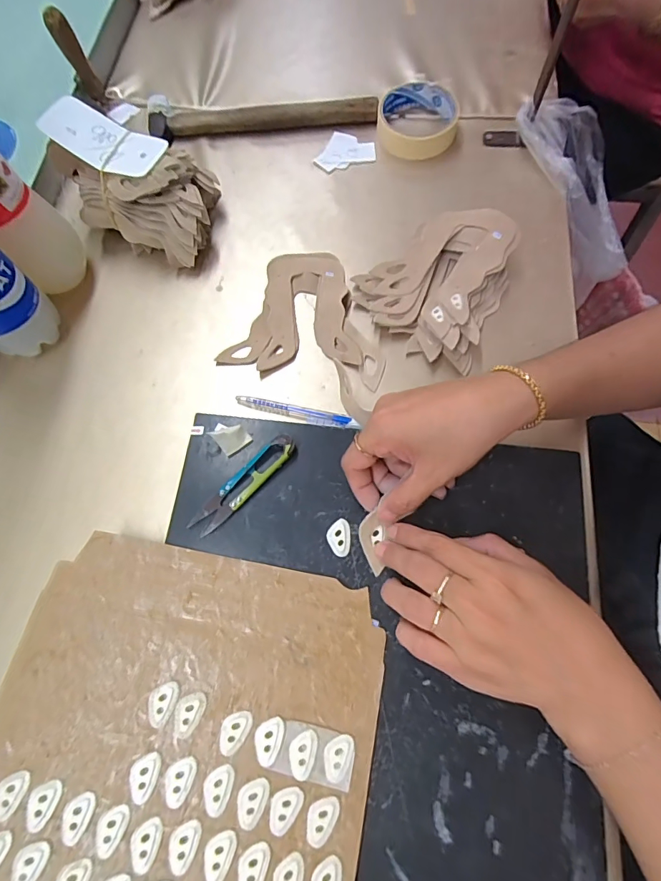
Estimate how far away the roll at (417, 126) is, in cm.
48.3
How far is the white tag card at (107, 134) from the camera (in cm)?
38.8
